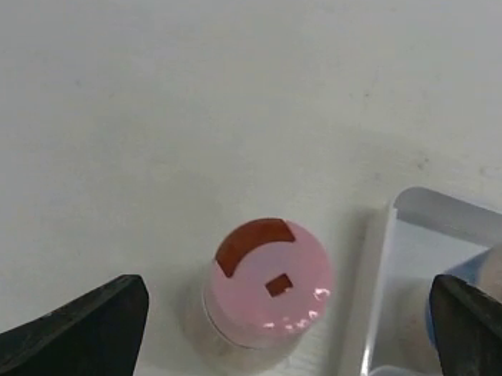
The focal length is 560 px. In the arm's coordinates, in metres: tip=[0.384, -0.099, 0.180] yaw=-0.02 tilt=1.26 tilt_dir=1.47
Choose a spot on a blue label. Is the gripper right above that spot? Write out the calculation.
Blue label: pixel (475, 268)
Spot straight below the gripper: (250, 329)
Offset right in the picture ≈ 0.102 m
Offset up in the picture ≈ 0.034 m
Picture right, in the arm's axes = (cos(yaw), sin(yaw)) = (cos(-0.02), sin(-0.02)) = (1.000, -0.020)
Picture up, in the arm's axes = (-sin(yaw), cos(yaw)) = (0.020, 1.000)
Move = offset right × picture right + offset up × picture up = 0.102 × (1.000, -0.020) + 0.034 × (0.020, 1.000) = (0.103, 0.032) m
New position = tip + move = (0.384, -0.099) + (0.103, 0.032) = (0.487, -0.067) m
Distance to move = √(0.103² + 0.032²) = 0.108 m
Lined up (within 0.02 m)? 0.108 ≥ 0.02, so no
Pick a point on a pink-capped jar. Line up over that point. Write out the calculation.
Pink-capped jar: pixel (265, 289)
Spot straight below the gripper: (250, 329)
Offset right in the picture ≈ 0.005 m
Offset up in the picture ≈ 0.015 m
Picture right, in the arm's axes = (cos(yaw), sin(yaw)) = (cos(-0.02), sin(-0.02)) = (1.000, -0.020)
Picture up, in the arm's axes = (-sin(yaw), cos(yaw)) = (0.020, 1.000)
Move = offset right × picture right + offset up × picture up = 0.005 × (1.000, -0.020) + 0.015 × (0.020, 1.000) = (0.005, 0.015) m
New position = tip + move = (0.384, -0.099) + (0.005, 0.015) = (0.389, -0.084) m
Distance to move = √(0.005² + 0.015²) = 0.016 m
Lined up before moving (within 0.02 m)? 0.016 < 0.02, so yes
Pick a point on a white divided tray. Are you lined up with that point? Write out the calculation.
White divided tray: pixel (426, 232)
Spot straight below the gripper: (250, 329)
Offset right in the picture ≈ 0.124 m
Offset up in the picture ≈ 0.085 m
Picture right, in the arm's axes = (cos(yaw), sin(yaw)) = (cos(-0.02), sin(-0.02)) = (1.000, -0.020)
Picture up, in the arm's axes = (-sin(yaw), cos(yaw)) = (0.020, 1.000)
Move = offset right × picture right + offset up × picture up = 0.124 × (1.000, -0.020) + 0.085 × (0.020, 1.000) = (0.126, 0.083) m
New position = tip + move = (0.384, -0.099) + (0.126, 0.083) = (0.510, -0.016) m
Distance to move = √(0.126² + 0.083²) = 0.151 m
Lined up (within 0.02 m)? 0.151 ≥ 0.02, so no
